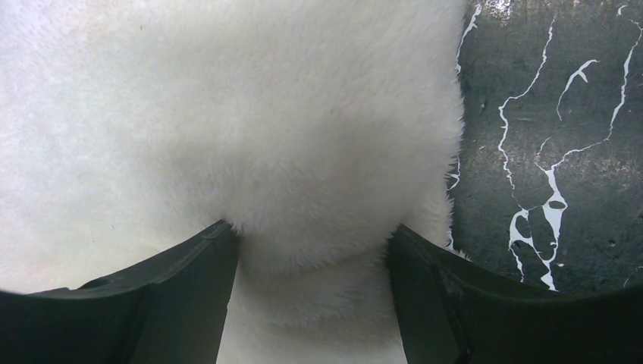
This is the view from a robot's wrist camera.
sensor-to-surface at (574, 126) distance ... 15.4cm
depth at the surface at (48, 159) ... 13.7cm
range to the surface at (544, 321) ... 4.7cm
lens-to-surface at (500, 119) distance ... 16.3cm
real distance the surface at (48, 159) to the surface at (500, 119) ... 20.8cm
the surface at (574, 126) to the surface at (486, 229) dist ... 6.8cm
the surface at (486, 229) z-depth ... 18.8cm
